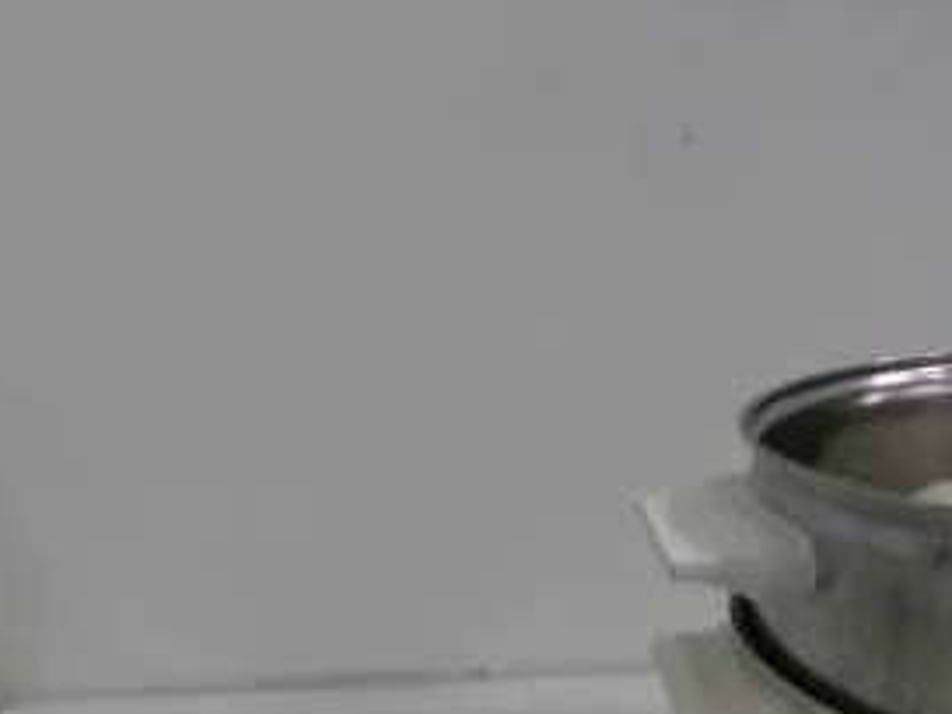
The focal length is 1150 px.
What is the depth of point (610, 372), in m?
0.69
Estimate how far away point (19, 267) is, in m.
0.69
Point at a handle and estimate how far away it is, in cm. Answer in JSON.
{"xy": [726, 544], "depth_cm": 37.2}
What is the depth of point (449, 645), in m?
0.75
